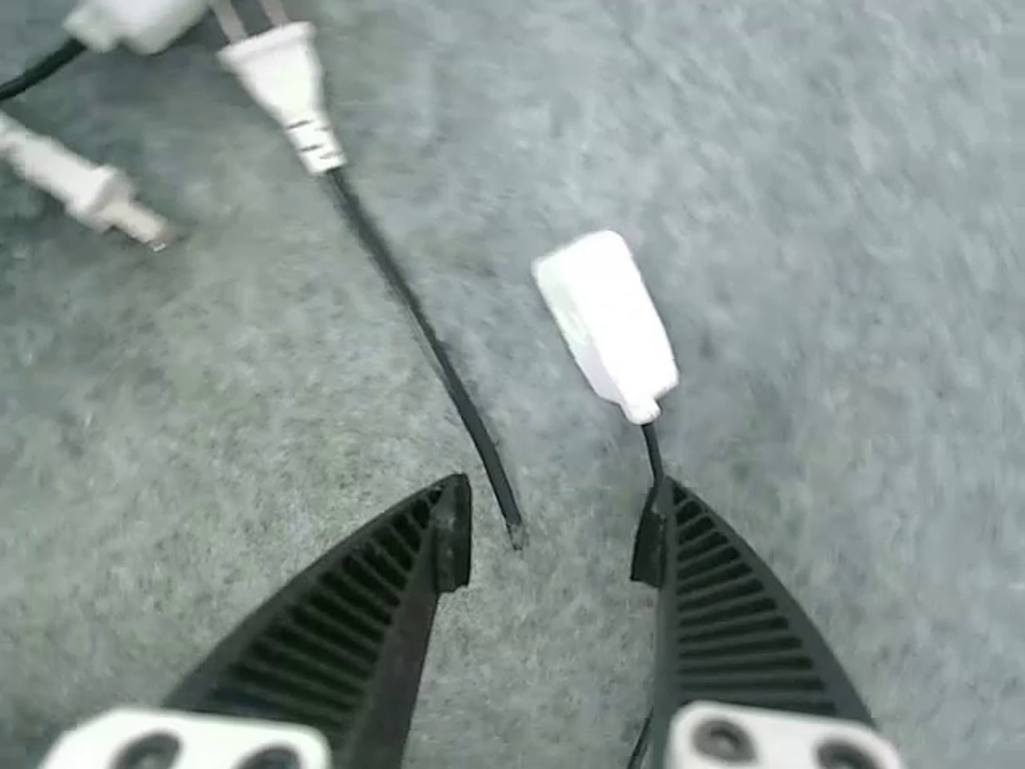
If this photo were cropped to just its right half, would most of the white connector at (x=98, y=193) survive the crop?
no
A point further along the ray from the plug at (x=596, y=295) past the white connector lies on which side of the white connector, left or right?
left
